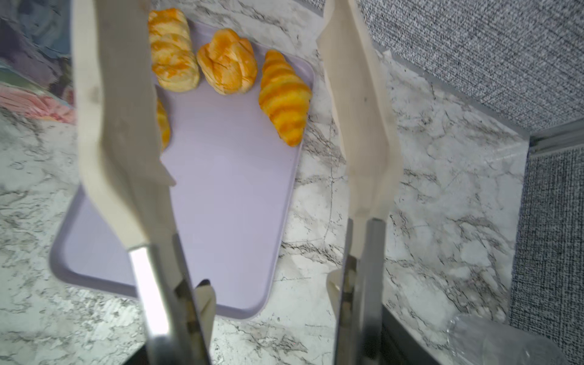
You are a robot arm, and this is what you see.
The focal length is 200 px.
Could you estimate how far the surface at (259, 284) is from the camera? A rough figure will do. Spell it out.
twenty-eight centimetres
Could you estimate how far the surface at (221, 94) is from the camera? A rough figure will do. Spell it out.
thirty-two centimetres
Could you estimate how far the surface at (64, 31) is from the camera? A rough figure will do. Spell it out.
twenty centimetres
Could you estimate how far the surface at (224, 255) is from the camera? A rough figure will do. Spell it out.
twenty-eight centimetres
